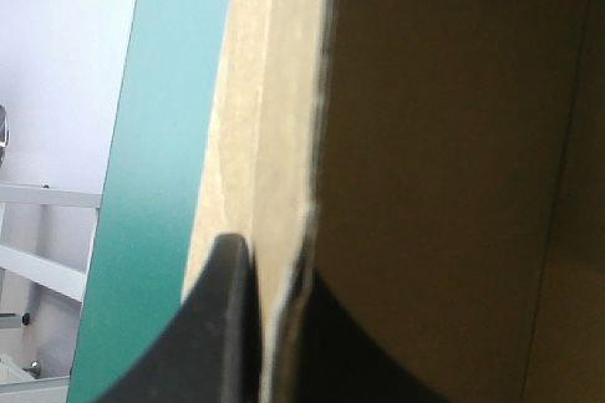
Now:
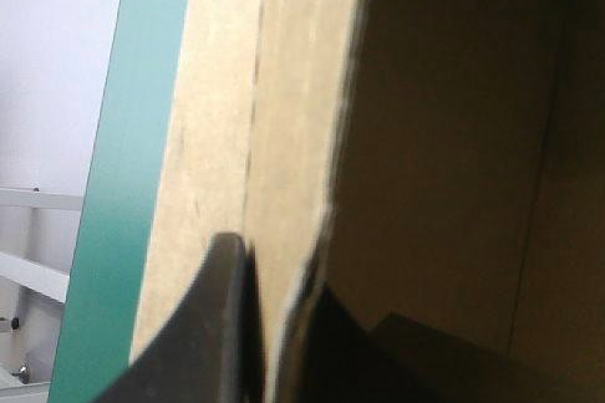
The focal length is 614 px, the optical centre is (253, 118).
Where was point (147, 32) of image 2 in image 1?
[172, 36]
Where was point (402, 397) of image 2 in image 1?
on the gripper
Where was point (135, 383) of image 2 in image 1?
on the gripper
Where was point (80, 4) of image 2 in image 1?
[89, 3]
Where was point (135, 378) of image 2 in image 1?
on the gripper
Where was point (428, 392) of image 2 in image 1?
on the gripper
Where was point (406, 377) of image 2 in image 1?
on the gripper
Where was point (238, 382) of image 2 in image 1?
on the gripper
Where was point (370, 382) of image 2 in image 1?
on the gripper
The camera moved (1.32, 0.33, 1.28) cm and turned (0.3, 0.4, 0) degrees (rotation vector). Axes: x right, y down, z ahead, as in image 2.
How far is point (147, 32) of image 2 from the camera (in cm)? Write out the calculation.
Same point in image 1: (172, 36)
Lens distortion: small
With the camera's turn undone = (172, 36) rotated by (-0.3, -0.4, 0) degrees = (168, 39)
Shift in x = 168 - 147 = 21 px
Pixels from centre = 168 - 253 = -85 px
Depth = (focal length * move right - pixels from centre * move ahead) / shift = (614 * 1.32 - (-85) * 1.28) / 21 = (810.48 - (-108.8)) / 21 = 919.28 / 21 = 43.8 cm
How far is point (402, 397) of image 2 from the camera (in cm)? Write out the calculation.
Same point in image 1: it moves with the camera, so can't triangulate
Estimated depth: about 6.7 cm
